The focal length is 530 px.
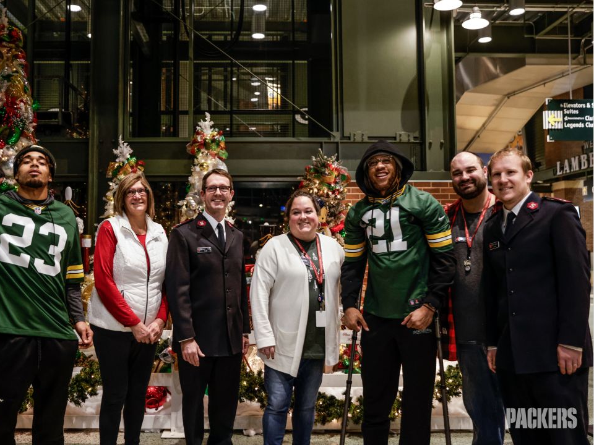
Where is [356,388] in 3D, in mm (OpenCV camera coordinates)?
(453, 1272, 4090)

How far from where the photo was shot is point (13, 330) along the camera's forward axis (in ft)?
7.73

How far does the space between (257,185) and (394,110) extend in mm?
2142

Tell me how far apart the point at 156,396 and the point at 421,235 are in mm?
2369

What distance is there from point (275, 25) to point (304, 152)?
2717mm

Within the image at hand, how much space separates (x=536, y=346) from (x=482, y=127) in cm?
969

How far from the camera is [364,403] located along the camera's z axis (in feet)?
9.39

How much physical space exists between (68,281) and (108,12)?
18.6 ft

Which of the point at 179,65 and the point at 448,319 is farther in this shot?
the point at 179,65

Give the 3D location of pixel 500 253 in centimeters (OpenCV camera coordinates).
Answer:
(100, 15, 269)

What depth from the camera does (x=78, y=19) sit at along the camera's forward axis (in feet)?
29.8

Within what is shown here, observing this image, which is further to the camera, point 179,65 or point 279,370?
point 179,65

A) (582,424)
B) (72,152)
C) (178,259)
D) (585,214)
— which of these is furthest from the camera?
(585,214)

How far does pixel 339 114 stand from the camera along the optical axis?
288 inches

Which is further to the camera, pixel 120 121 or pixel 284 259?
pixel 120 121

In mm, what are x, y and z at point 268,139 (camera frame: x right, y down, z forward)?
(-393, -1142, 7299)

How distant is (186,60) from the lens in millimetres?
8386

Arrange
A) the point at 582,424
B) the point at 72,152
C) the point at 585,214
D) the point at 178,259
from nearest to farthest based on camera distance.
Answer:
1. the point at 582,424
2. the point at 178,259
3. the point at 72,152
4. the point at 585,214

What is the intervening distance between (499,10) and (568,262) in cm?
589

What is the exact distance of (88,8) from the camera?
9.06 metres

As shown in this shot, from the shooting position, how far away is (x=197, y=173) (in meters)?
6.17

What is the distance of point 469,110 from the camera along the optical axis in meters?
10.4

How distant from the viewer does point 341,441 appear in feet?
10.1
